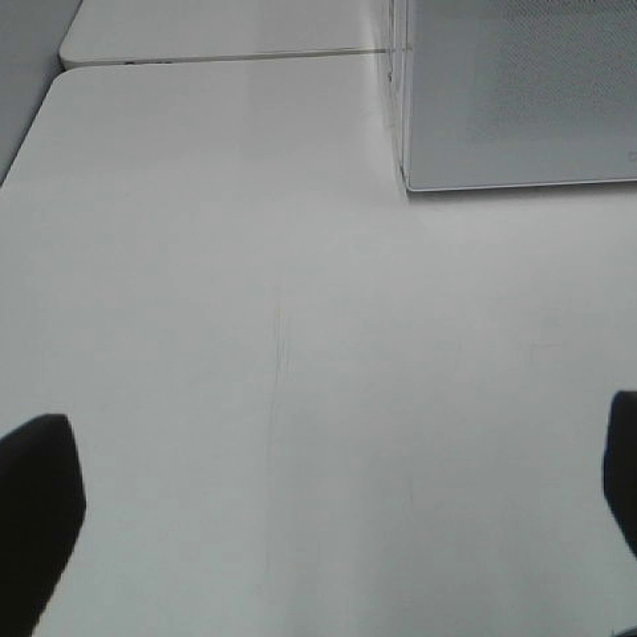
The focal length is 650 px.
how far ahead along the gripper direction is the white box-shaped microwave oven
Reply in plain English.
Approximately 0.373 metres.
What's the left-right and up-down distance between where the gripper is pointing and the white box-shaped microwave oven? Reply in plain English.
About 0.123 metres to the right and 0.038 metres up.
